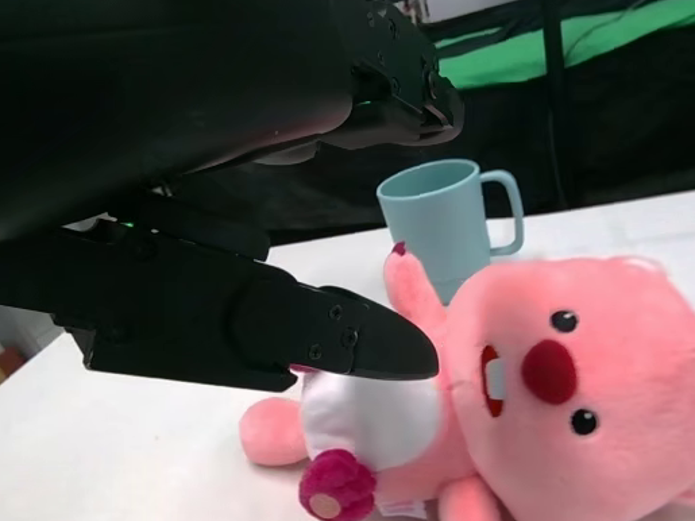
### Locate a doll and estimate the distance from the camera (m).
column 572, row 394, 0.193 m

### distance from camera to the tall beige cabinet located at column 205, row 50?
I can't spot any tall beige cabinet.

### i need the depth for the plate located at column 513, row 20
I'd need a view that shows the plate, and this one doesn't.

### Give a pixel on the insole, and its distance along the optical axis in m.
I can't see the insole here.

